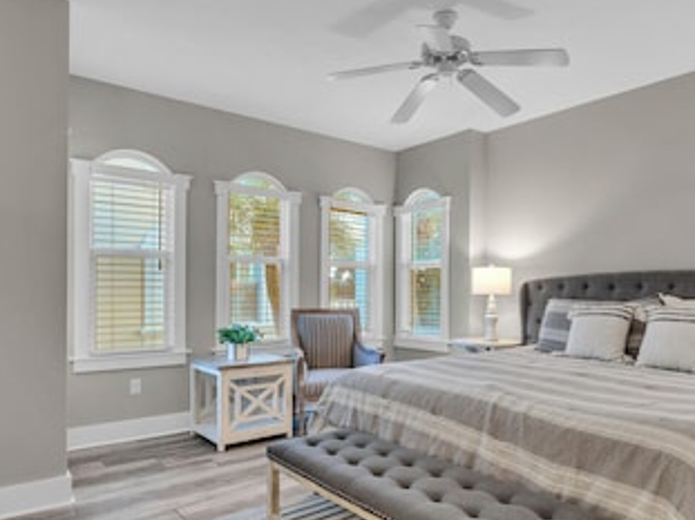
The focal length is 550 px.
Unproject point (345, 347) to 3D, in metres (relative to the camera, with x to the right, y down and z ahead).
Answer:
(0.02, 0.81, 4.91)

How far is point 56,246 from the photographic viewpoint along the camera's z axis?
3.19m

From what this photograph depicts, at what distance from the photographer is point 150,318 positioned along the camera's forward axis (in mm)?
4559

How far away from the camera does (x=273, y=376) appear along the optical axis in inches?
169

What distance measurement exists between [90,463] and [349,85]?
322 cm

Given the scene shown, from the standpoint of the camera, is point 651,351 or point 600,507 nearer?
point 600,507

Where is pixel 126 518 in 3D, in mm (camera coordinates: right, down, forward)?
(-1112, 1348, 2869)

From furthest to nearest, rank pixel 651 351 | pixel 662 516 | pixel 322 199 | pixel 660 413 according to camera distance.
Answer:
pixel 322 199 > pixel 651 351 > pixel 660 413 > pixel 662 516

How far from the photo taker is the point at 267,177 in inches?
204

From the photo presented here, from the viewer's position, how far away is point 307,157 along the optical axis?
5.42 meters

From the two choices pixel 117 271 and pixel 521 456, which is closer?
pixel 521 456

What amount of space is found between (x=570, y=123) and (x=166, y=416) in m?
4.15

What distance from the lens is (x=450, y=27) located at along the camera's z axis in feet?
10.0

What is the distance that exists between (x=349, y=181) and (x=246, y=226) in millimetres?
1218

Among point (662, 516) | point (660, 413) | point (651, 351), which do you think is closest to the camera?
point (662, 516)

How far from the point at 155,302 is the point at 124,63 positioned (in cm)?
177

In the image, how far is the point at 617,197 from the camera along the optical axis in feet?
13.8

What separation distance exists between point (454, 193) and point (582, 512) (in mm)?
4068

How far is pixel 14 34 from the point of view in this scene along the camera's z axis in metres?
3.15

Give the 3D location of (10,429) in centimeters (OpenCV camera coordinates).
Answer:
(-172, 90, 300)

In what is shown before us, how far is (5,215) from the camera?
10.1ft

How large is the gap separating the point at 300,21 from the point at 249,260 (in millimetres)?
2285

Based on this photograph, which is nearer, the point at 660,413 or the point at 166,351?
the point at 660,413
